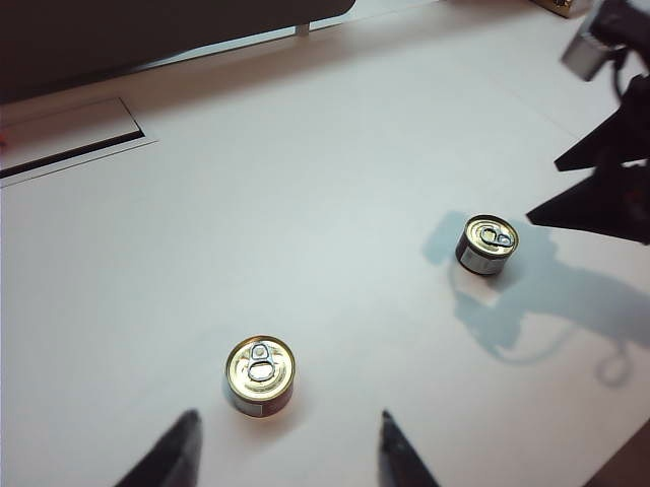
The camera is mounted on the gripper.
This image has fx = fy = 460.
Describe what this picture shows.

Two small cans with gold-coloured pull-tab lids stand on a white surface, with a dark robot gripper reaching in from the right and the tips of another gripper at the bottom edge.

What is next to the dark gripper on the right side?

A small pull-tab can is just to the left of that gripper.

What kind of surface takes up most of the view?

It is a smooth, white, flat surface like a tabletop.

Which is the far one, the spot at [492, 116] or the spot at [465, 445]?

the spot at [492, 116]

